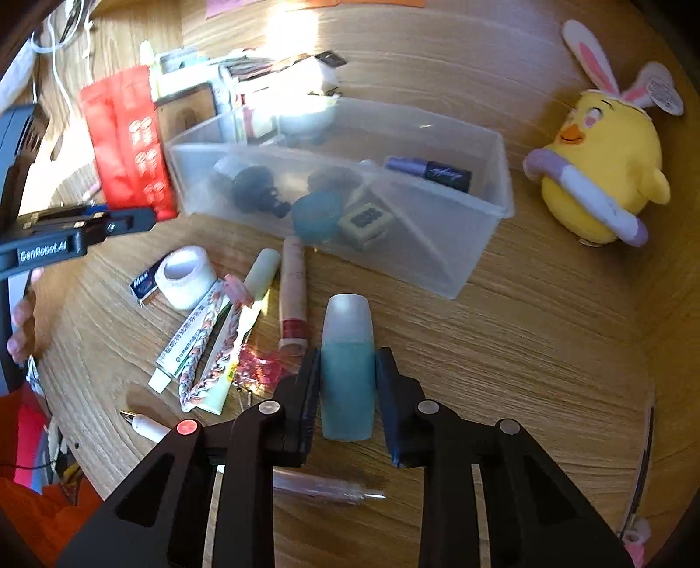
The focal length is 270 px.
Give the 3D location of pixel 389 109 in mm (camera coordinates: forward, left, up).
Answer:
(220, -43, 177)

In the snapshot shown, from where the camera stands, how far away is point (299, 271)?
0.163 m

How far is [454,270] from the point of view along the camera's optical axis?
5.70 inches

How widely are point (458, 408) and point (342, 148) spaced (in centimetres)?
27.7

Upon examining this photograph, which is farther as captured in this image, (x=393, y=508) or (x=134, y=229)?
(x=134, y=229)

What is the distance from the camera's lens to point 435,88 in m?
0.272

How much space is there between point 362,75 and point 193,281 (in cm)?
35.5

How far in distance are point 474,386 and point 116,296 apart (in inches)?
10.43

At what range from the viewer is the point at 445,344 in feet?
0.472

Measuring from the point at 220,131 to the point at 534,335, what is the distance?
317mm

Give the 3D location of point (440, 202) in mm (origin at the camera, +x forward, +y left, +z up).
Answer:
(116, -44, 41)

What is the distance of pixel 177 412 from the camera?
115 millimetres

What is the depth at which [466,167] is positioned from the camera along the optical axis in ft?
0.750

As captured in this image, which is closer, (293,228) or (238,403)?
(238,403)

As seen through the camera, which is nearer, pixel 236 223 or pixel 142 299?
pixel 142 299

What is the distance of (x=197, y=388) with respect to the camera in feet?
0.344

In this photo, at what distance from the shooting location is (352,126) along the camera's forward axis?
0.250 metres

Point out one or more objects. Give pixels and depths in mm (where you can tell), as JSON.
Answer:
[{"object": "table", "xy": [525, 350], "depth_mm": 138}, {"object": "tube", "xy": [188, 337], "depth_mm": 131}, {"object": "yellow plush chick", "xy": [604, 175]}, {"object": "clear plastic bin", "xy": [481, 206]}, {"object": "teal bottle", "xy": [348, 372], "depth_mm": 105}]
